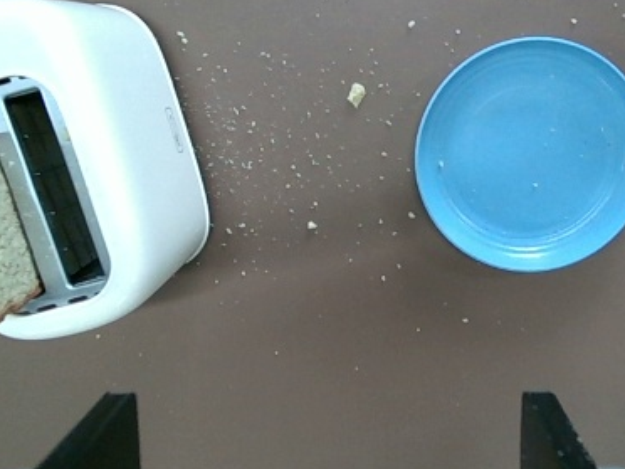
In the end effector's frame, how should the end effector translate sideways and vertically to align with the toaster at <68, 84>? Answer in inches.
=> 7.1 in left; 3.5 in up
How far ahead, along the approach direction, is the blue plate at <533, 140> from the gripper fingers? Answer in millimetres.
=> 398 mm
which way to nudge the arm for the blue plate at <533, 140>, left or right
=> right
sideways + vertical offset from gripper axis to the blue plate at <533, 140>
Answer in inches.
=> 5.8 in right; 1.8 in up
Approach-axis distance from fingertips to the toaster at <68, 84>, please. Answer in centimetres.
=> 24.6 cm
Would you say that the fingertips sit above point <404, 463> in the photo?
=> yes
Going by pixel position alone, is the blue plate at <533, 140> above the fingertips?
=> yes
